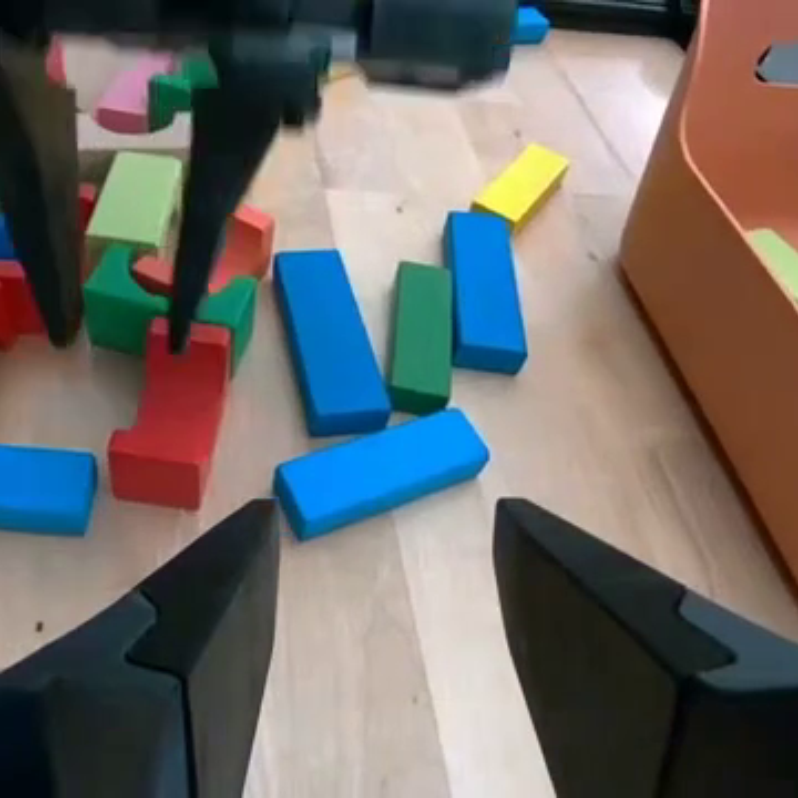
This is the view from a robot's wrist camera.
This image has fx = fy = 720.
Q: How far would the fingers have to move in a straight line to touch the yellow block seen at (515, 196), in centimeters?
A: 29.0 centimeters
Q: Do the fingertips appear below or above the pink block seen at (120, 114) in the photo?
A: below
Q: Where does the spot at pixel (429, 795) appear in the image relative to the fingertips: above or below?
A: below
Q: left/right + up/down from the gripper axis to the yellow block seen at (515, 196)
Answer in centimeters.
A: 8.6 centimeters to the right and 2.6 centimeters up
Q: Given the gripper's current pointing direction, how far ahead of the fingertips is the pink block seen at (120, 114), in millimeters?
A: 292 millimeters
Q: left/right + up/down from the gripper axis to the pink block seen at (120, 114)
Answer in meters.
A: 0.111 meters to the left and 0.065 meters up
